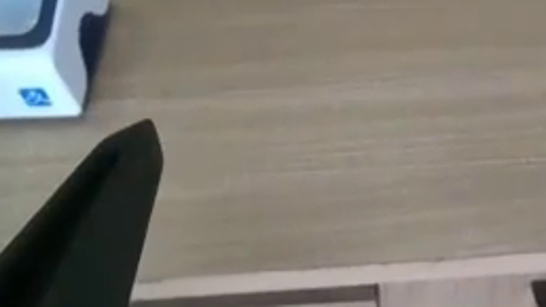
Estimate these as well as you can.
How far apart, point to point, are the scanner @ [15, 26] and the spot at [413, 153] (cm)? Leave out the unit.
27.1

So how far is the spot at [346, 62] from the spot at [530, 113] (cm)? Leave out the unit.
13.5

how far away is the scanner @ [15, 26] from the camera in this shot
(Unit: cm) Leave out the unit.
47.9

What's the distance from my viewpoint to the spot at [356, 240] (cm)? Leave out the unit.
42.7

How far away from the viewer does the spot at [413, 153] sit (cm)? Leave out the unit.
45.3

